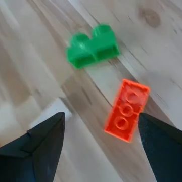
What is the separation between the fingertips and the red block at pixel x=126, y=109?
roughly 8.2 centimetres

For this image, determine the depth of the green block at pixel x=92, y=46.
19.6 centimetres, roughly.

Does the extended centerline of the gripper come within 2 centimetres of the green block at pixel x=92, y=46?
No

